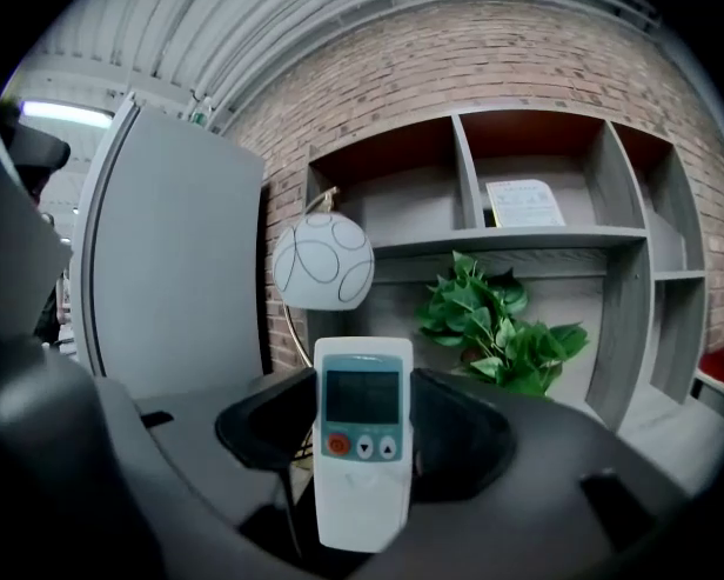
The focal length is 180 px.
Question: Of pixel column 242, row 359 and pixel column 488, row 262, which one is farther from the camera? Answer in a sentence.
Answer: Ranking pixel column 488, row 262 and pixel column 242, row 359 by depth, the farther comes out as pixel column 242, row 359.

Question: Estimate the camera's range to pixel column 335, row 185. Answer in a sentence.
Answer: The distance from the camera to pixel column 335, row 185 is 427 mm.

Question: Quick check: how far is pixel column 242, row 359 from pixel column 367, row 261? Reply in plain English.
Answer: Straight-line distance, pixel column 242, row 359 to pixel column 367, row 261: 589 mm.

